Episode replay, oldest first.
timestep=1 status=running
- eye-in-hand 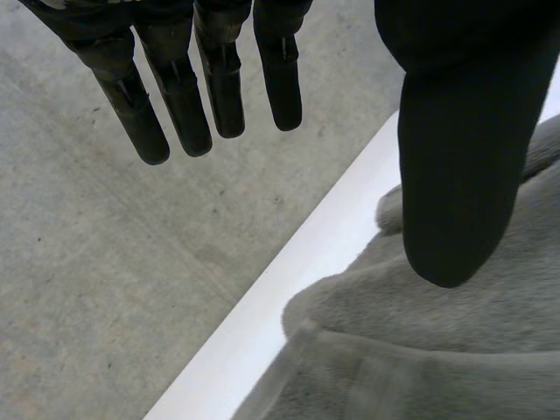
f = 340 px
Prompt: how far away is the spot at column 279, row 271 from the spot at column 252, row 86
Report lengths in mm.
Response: Around 405 millimetres, point to point.

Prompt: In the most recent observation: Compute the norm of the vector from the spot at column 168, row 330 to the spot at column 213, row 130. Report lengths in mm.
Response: Around 387 millimetres, point to point.

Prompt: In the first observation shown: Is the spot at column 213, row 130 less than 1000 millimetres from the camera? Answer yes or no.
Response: Yes

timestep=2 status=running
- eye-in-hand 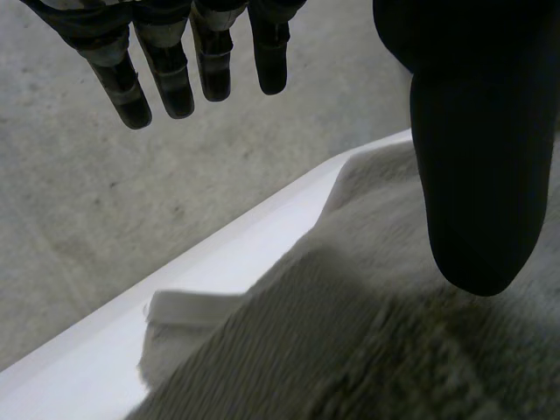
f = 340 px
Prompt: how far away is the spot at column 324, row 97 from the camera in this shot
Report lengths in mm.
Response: Roughly 930 millimetres.

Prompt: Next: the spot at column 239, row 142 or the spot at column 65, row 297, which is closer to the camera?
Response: The spot at column 65, row 297 is nearer the lens.

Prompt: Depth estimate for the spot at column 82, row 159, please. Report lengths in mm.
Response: Looks like 569 millimetres.

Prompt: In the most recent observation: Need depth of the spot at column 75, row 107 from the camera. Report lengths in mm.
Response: Depth: 572 millimetres.

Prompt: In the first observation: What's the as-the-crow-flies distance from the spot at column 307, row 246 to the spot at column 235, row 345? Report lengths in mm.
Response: Somewhere around 213 millimetres.

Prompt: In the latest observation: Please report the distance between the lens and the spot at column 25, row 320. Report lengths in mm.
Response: It's about 500 millimetres away.

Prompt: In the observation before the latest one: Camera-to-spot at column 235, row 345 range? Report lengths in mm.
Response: It's 529 millimetres away.

